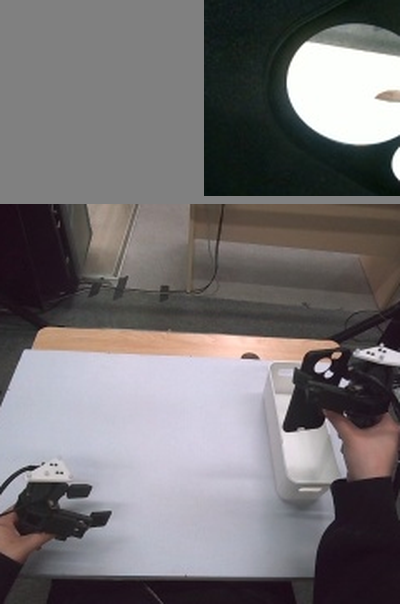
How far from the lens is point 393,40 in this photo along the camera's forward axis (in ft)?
5.156

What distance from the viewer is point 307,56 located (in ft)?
1.708

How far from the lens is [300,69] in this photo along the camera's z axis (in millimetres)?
503

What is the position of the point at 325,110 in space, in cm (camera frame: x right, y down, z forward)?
(2.5, 1.4, 42.2)

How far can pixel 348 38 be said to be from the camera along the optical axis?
63.70 inches

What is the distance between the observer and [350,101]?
0.426 meters

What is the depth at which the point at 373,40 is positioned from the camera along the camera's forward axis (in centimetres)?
158.9

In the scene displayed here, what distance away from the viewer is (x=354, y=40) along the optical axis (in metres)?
1.606

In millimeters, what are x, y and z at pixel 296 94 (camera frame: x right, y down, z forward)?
(-6, -4, 446)

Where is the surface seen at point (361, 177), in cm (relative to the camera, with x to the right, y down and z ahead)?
(1.2, 1.6, 8.0)

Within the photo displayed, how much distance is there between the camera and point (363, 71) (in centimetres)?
48.7

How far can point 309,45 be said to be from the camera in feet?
1.765
